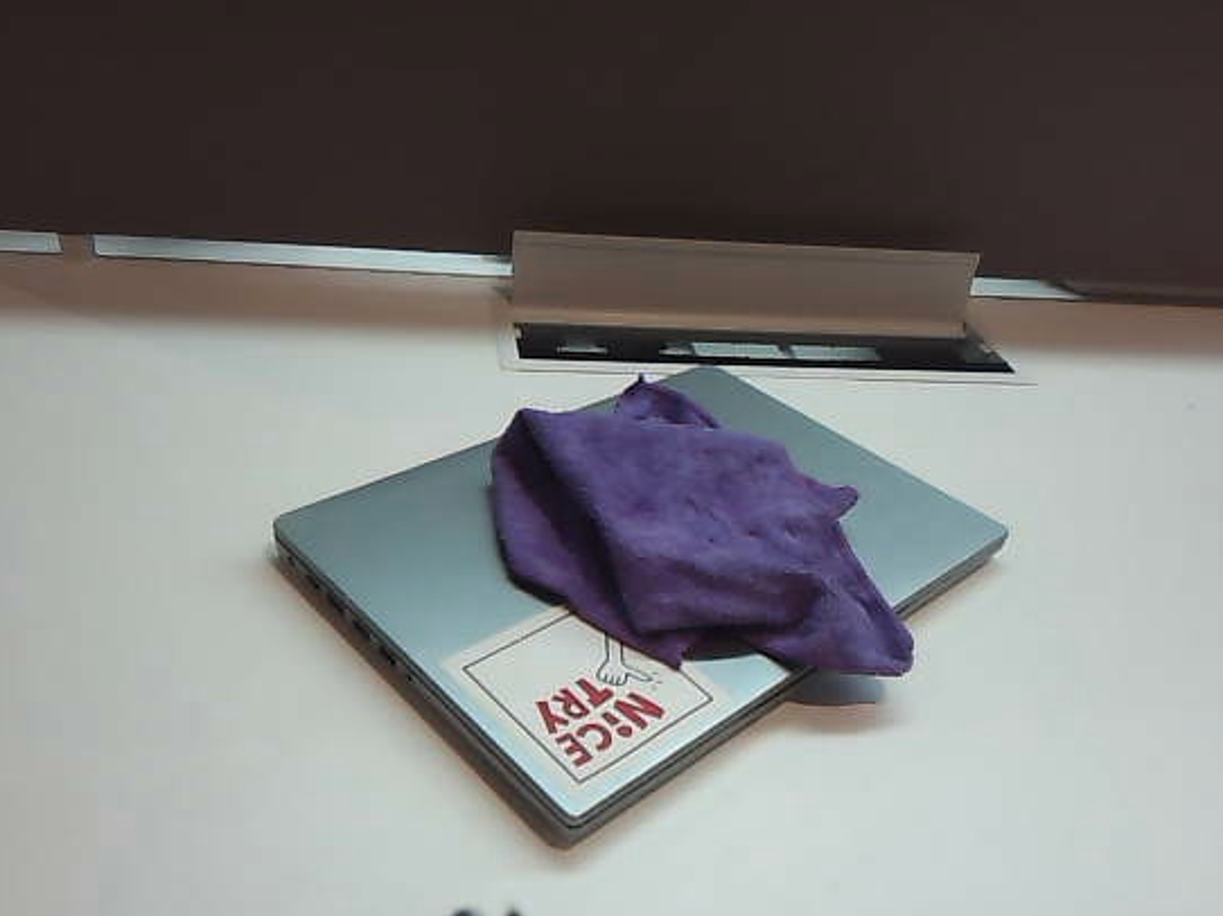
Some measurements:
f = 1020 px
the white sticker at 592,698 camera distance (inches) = 16.8
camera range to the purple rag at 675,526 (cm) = 48.6
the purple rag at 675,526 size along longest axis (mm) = 227
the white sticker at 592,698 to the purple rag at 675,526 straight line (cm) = 10.2
